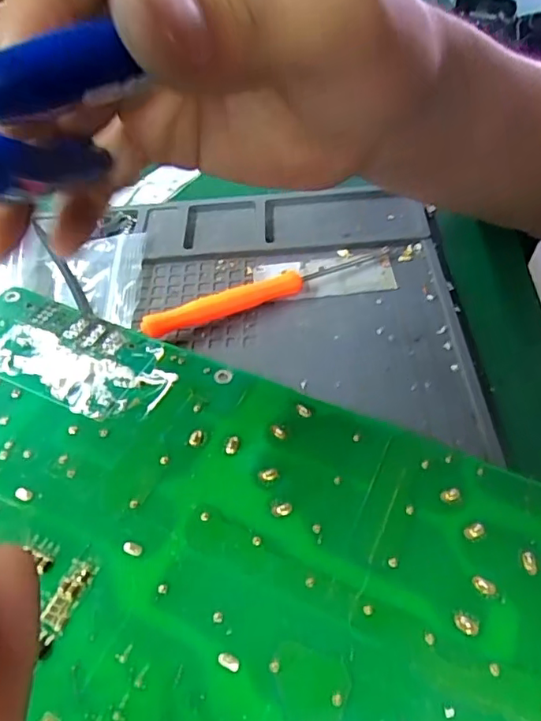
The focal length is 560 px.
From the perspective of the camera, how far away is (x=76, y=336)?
0.206 meters

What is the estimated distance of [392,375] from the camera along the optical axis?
0.784ft

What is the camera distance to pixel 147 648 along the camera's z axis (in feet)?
0.453

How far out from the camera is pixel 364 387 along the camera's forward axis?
236 mm

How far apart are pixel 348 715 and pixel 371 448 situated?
72mm

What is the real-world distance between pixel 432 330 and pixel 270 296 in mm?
76

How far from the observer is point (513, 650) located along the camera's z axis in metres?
0.138

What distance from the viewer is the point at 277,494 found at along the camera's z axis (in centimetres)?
16.6

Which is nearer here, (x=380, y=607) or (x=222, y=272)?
(x=380, y=607)

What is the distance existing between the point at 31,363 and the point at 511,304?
21.3cm

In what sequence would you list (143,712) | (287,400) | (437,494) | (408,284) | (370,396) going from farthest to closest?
(408,284), (370,396), (287,400), (437,494), (143,712)

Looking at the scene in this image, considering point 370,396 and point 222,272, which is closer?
point 370,396

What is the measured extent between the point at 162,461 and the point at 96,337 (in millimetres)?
60

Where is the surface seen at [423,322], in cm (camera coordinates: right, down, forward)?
(6.9, -1.7, 25.6)

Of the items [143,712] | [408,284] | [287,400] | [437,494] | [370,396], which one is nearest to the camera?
[143,712]

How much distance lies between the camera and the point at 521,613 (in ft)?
0.473

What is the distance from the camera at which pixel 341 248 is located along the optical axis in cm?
29.2

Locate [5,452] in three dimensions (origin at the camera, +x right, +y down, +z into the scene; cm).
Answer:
(-8.1, 2.8, 17.3)

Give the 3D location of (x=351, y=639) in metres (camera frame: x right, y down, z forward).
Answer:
(0.020, 0.069, 0.140)

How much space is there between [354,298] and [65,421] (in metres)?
0.147

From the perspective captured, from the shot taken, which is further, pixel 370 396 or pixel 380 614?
pixel 370 396

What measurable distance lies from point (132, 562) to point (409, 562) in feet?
0.246

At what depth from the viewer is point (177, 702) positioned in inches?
5.14
